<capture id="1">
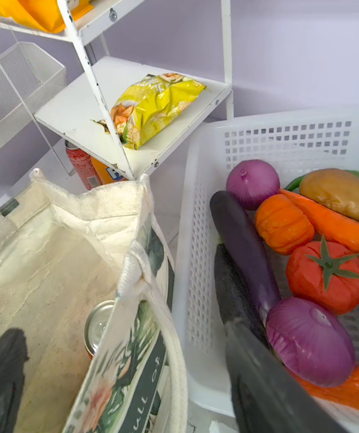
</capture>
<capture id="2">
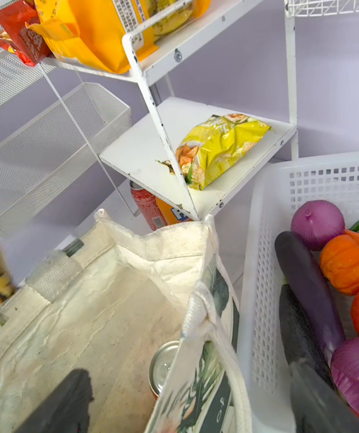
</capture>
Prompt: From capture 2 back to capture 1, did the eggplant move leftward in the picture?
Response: Yes.

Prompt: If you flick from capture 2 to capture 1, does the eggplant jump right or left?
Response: Left.

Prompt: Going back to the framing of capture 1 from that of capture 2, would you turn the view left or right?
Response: Right.

